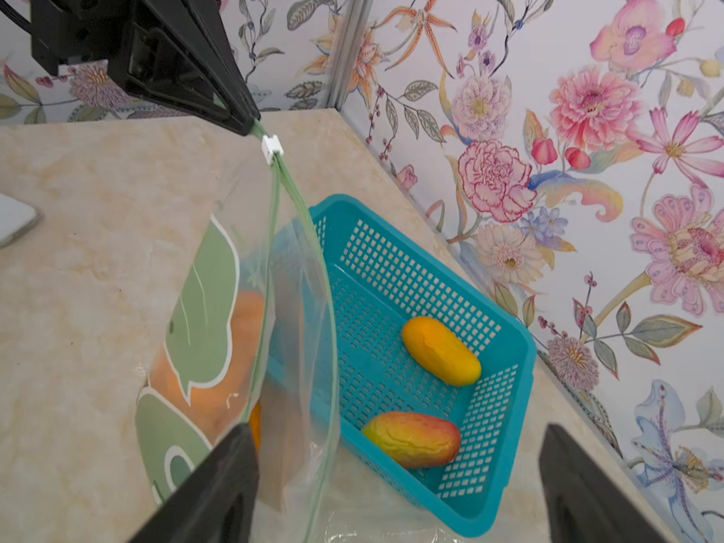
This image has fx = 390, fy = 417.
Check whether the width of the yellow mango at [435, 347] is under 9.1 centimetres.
Yes.
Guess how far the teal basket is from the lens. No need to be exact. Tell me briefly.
59 centimetres, roughly.
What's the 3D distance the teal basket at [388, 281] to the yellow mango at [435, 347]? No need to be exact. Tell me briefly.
Looks like 12 centimetres.
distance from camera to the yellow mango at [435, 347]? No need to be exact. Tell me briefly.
Close to 53 centimetres.
